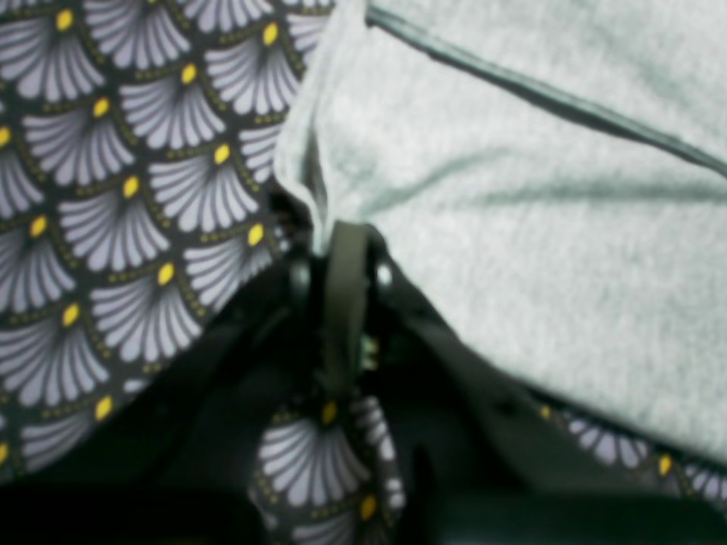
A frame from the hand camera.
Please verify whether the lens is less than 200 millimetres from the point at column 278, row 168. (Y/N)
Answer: Y
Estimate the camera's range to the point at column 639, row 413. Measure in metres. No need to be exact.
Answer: Around 0.12 metres
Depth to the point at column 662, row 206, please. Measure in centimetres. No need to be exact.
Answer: Around 13 centimetres
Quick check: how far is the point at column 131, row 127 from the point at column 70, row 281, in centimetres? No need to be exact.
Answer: Around 5 centimetres
